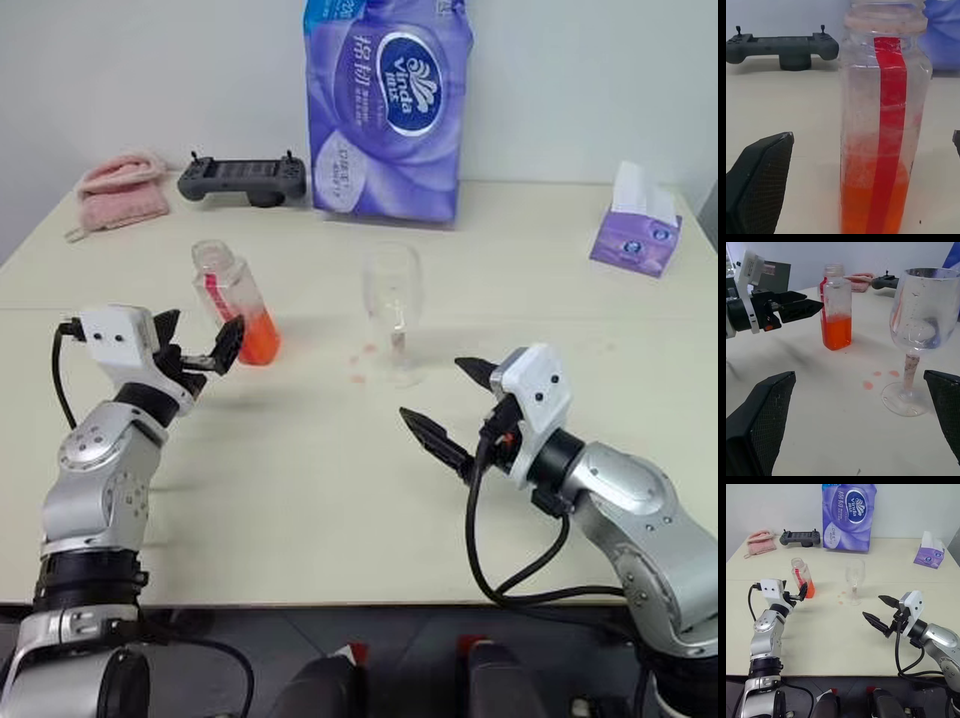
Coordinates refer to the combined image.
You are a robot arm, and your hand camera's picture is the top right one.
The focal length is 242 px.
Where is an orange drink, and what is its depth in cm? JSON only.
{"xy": [873, 211], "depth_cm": 15.3}
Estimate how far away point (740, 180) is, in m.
0.063
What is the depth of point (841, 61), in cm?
12.4
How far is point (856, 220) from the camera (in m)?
0.158
